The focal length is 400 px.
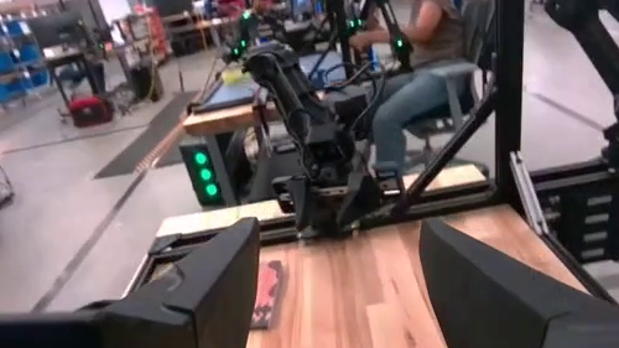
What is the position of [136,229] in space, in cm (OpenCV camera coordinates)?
(-112.9, 36.4, 262.9)

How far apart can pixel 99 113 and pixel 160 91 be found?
866 mm

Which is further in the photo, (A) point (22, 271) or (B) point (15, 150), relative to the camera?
(B) point (15, 150)

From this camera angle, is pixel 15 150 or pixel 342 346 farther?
pixel 15 150

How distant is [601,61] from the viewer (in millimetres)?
732

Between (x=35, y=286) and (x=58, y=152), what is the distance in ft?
8.266

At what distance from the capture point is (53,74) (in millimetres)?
4913

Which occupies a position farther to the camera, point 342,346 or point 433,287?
point 342,346

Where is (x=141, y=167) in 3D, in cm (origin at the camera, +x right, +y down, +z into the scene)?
(-147.0, -5.5, 352.2)

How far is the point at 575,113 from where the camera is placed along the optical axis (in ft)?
9.464

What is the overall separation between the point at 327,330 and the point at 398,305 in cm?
11.5

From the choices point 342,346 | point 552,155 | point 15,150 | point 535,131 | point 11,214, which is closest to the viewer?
point 342,346

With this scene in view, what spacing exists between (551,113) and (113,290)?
316.4 cm

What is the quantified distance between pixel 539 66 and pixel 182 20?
14.006ft

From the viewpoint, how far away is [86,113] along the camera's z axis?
4.839 m

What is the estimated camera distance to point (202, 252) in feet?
0.273

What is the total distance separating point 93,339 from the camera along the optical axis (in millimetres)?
38

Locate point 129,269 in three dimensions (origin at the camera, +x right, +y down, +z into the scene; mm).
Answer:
(-1013, 536, 2261)

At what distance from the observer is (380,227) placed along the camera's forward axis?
31.47 inches

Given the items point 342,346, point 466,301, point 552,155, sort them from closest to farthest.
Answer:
point 466,301 → point 342,346 → point 552,155

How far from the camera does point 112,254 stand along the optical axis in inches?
95.80

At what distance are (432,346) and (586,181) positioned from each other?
0.476 meters

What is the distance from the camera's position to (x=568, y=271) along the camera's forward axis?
0.604 m
